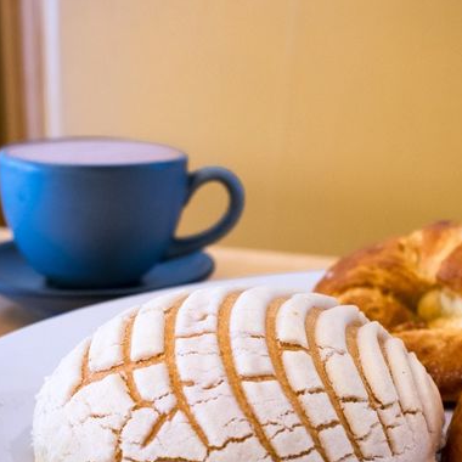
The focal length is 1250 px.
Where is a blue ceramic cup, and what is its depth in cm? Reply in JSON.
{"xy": [103, 206], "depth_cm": 64.5}
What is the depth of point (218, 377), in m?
0.459
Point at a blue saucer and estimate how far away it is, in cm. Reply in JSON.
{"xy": [56, 299], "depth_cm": 64.0}
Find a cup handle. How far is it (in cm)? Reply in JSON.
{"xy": [224, 219], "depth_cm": 70.7}
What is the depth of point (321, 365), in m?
0.469
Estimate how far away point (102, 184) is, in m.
0.640
